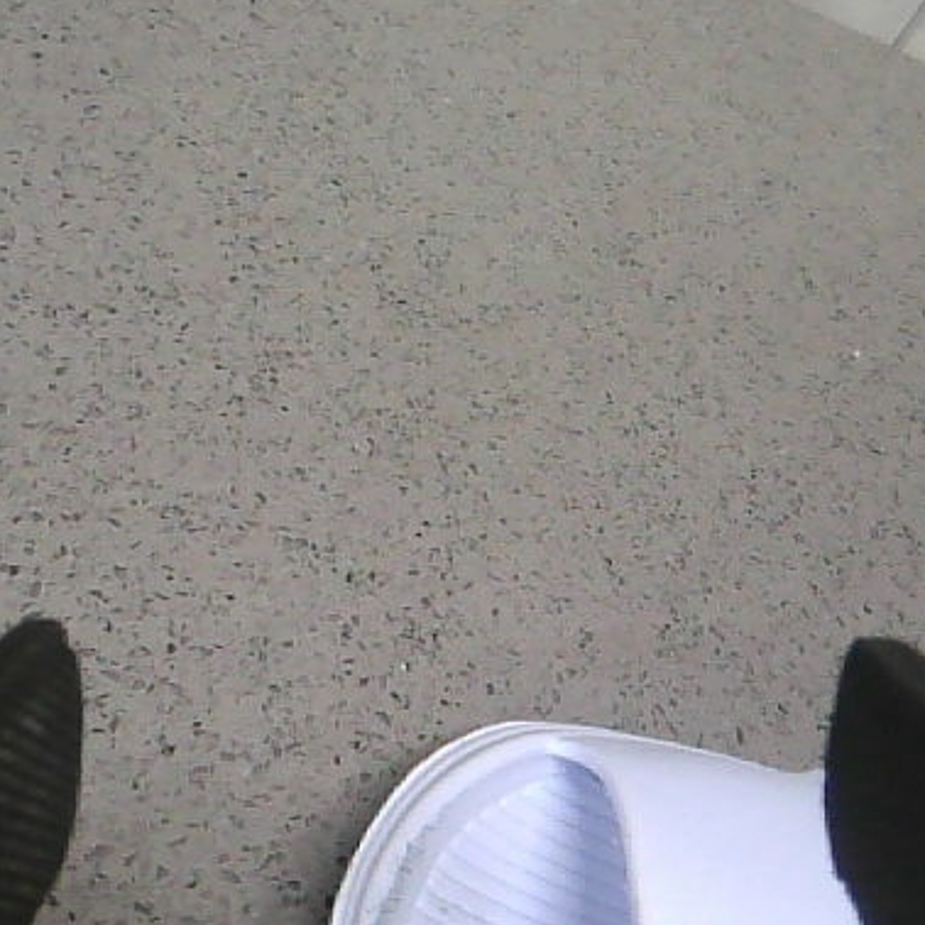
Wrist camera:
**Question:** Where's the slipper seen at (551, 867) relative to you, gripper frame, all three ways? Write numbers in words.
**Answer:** Eighteen millimetres to the right, one hundred seven millimetres down and ninety-six millimetres forward

